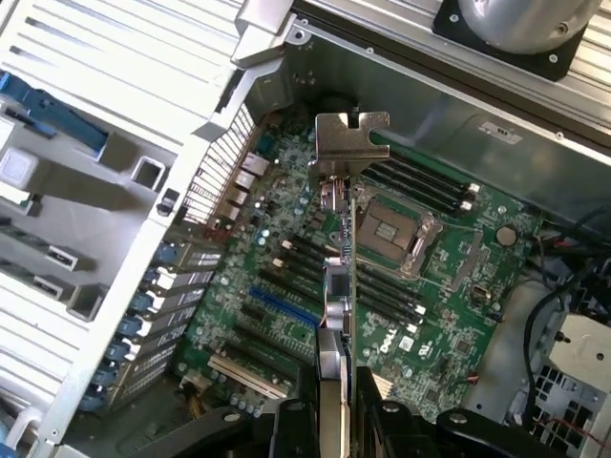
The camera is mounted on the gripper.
### For this image, determine the depth of the spot at (361, 406). [inches] Roughly is fine.
4 inches

### Find the real distance, not the image one, between the spot at (579, 89) and the spot at (142, 114). [inches] Roughly is fine.
20 inches

### Which of these two is further from the camera: the spot at (527, 186), the spot at (142, 114)?
The spot at (142, 114)

### Length of the straight line joining the spot at (446, 232) and the spot at (361, 406)? [inches] Roughly is fine.
12 inches

### distance camera the spot at (513, 329)
[inches] Roughly is fine.
15 inches

### Camera distance of the spot at (446, 232)? [inches] Roughly is fine.
15 inches

